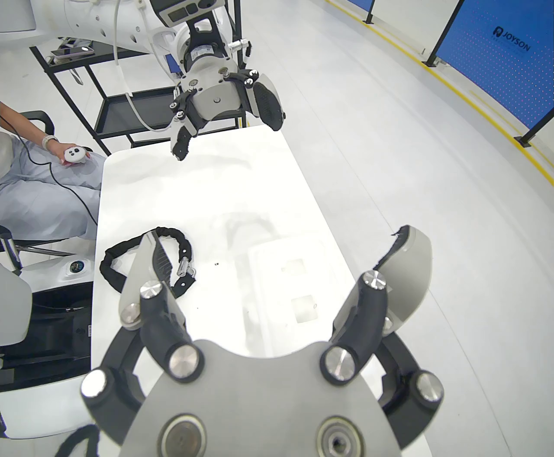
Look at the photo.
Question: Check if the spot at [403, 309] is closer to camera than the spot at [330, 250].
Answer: Yes

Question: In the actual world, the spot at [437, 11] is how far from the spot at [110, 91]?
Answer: Approx. 3.44 metres

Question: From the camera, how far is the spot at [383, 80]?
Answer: Approx. 1.99 metres

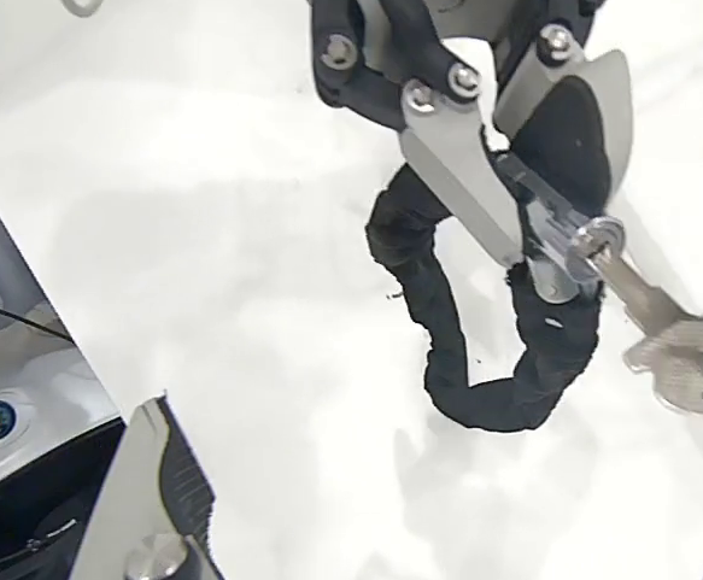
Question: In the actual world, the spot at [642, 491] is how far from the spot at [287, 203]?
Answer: Approx. 0.34 metres

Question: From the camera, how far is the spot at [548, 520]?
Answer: Approx. 0.37 metres

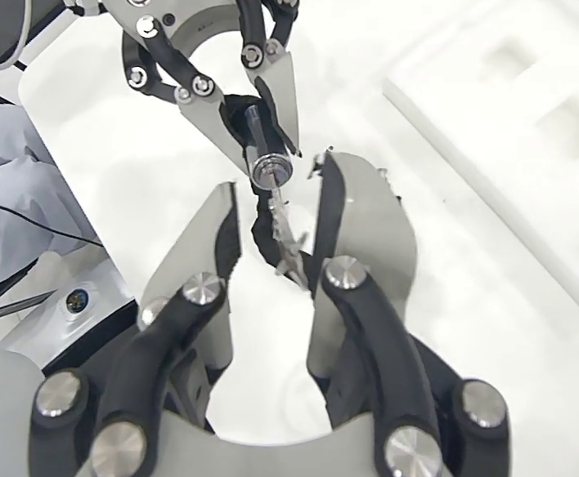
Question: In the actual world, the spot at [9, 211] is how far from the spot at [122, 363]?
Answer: Approx. 0.74 metres

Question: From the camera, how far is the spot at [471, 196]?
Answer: Approx. 0.40 metres

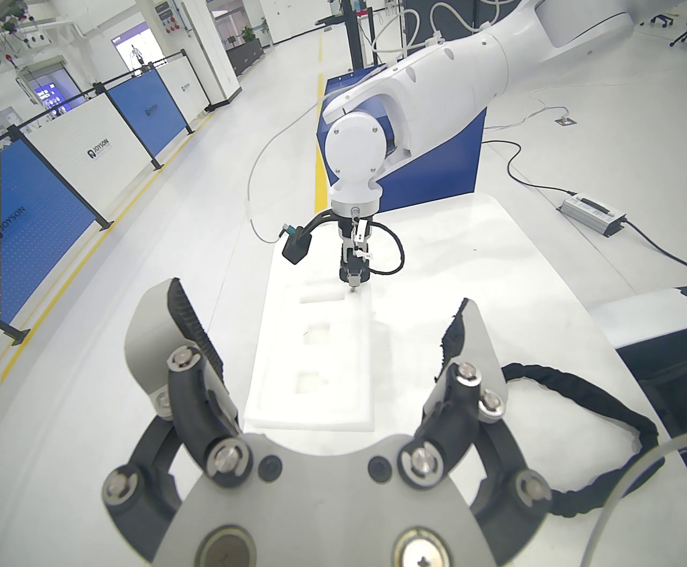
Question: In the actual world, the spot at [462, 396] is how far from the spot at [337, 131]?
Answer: Approx. 0.31 metres

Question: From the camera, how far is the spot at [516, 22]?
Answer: Approx. 0.25 metres

